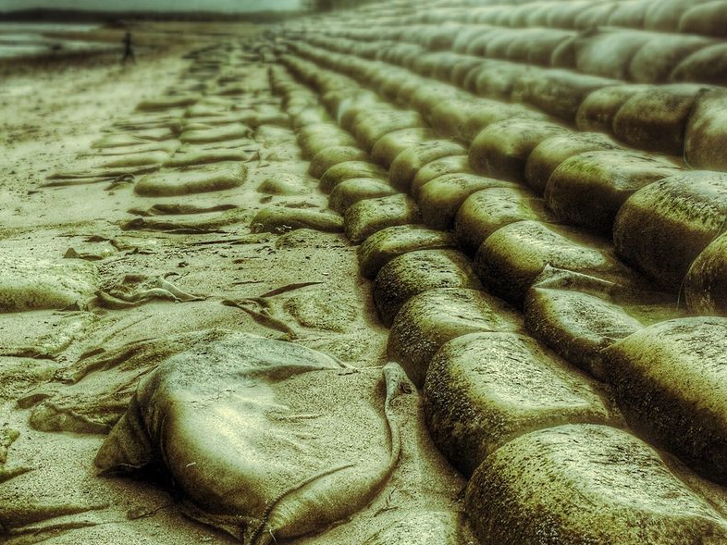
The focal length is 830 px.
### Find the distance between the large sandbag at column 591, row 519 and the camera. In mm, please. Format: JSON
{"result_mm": 1234}

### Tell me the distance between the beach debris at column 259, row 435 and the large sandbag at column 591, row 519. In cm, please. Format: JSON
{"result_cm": 67.5}

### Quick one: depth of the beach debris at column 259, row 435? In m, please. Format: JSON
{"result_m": 1.620}

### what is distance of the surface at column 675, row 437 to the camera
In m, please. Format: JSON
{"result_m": 1.424}

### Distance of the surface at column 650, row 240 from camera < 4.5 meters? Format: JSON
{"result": true}

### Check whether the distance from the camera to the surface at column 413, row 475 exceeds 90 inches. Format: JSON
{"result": false}

